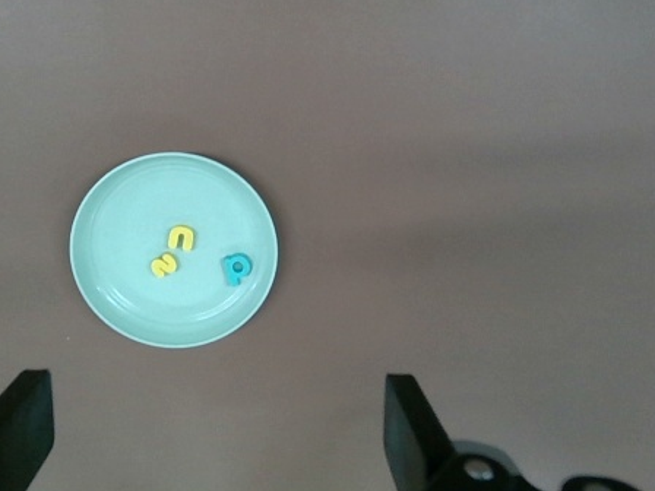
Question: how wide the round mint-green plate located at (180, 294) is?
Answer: Approximately 19.7 cm

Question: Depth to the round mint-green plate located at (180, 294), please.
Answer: Approximately 57.0 cm

